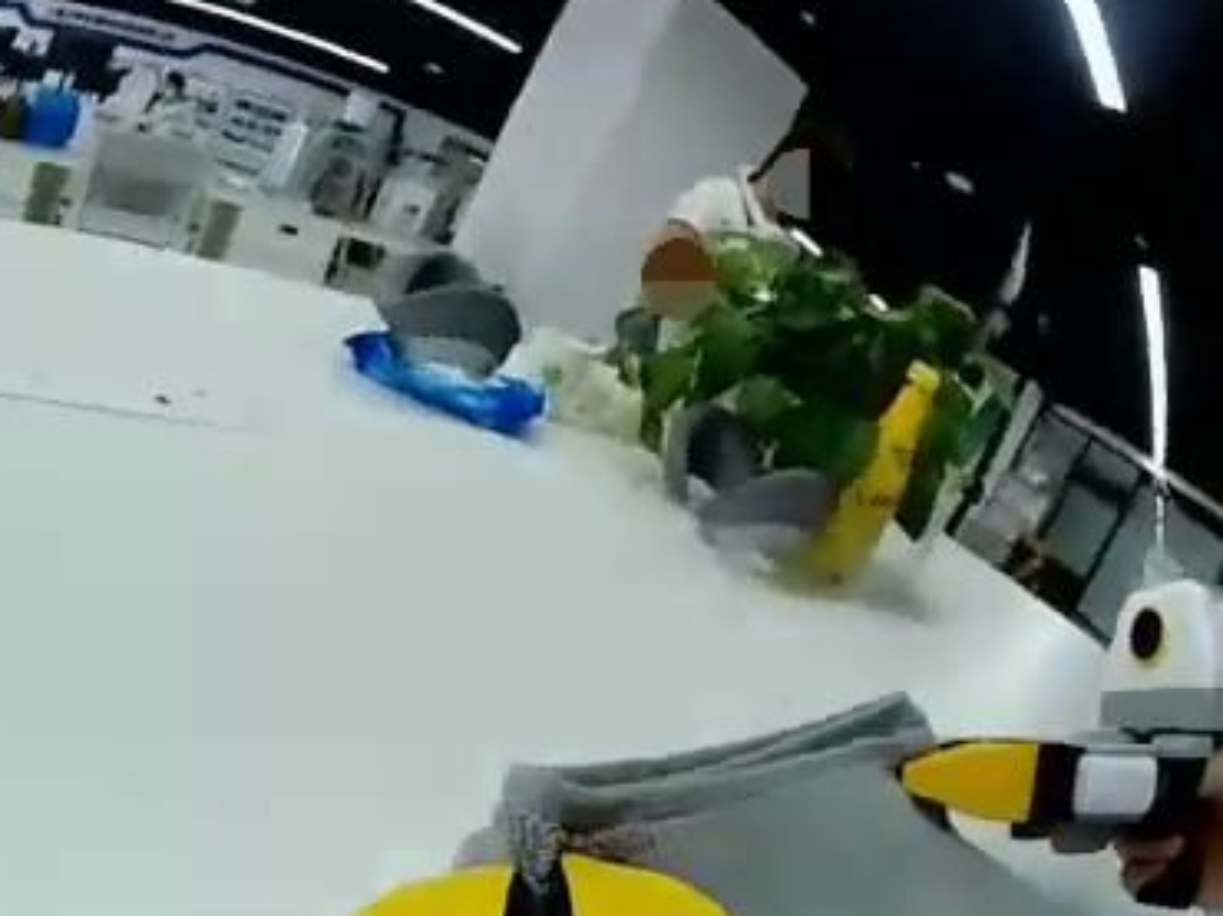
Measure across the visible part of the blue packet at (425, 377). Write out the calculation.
True size ≈ 17.3 cm
Edge pixels: (349, 351), (540, 416)
Size in the image = sqrt((540 - 349)^2 + (416 - 351)^2) = 202 px
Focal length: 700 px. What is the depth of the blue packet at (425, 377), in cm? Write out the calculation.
Distance from the camera = focal length * true size / size in the image = 700 * 17.3 / 202 = 60.0 cm
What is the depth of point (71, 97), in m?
2.057
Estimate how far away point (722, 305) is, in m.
0.618
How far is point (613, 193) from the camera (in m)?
3.019
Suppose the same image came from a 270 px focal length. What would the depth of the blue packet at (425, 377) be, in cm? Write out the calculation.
Distance from the camera = focal length * true size / size in the image = 270 * 17.3 / 202 = 23.1 cm
